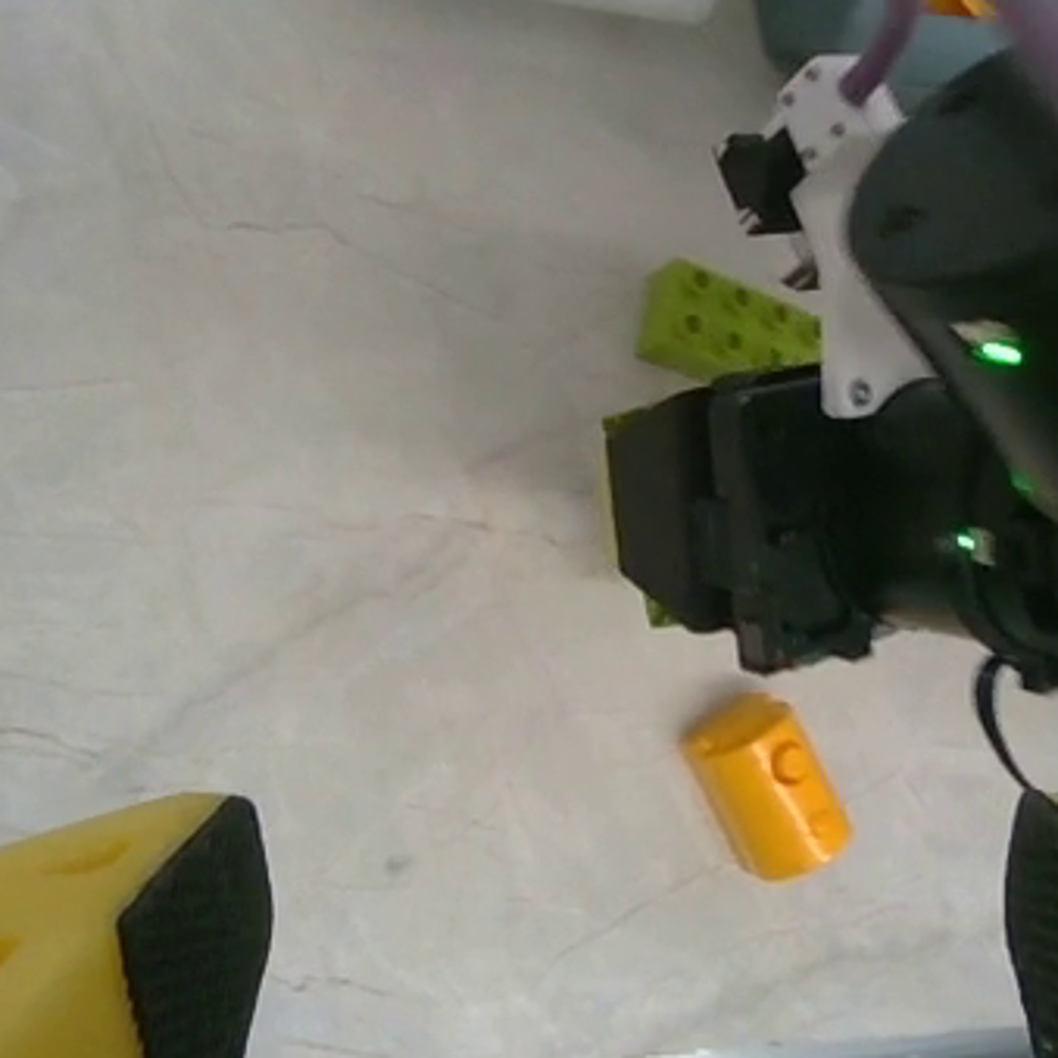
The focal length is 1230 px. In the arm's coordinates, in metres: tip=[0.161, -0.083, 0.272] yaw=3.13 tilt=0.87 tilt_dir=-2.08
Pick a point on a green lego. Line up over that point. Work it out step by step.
Green lego: at (703, 326)
Where the gripper would land: (128, 786)
Error right in the picture ~ 0.159 m
Error up in the picture ~ 0.142 m
Picture right, in the arm's axes = (cos(yaw), sin(yaw)) = (cos(3.13), sin(3.13)) = (-1.000, 0.012)
Picture up, in the arm's axes = (-sin(yaw), cos(yaw)) = (-0.012, -1.000)
Move = error right * picture right + error up * picture up = 0.159 * (-1.000, 0.012) + 0.142 * (-0.012, -1.000) = (-0.161, -0.140) m
New position = tip + move = (0.161, -0.083) + (-0.161, -0.140) = (0.000, -0.223) m
Distance to move = sqrt((-0.161)**2 + (-0.140)**2) = 0.213 m
Already lined up (within 0.02 m)? 0.213 >= 0.02, so no
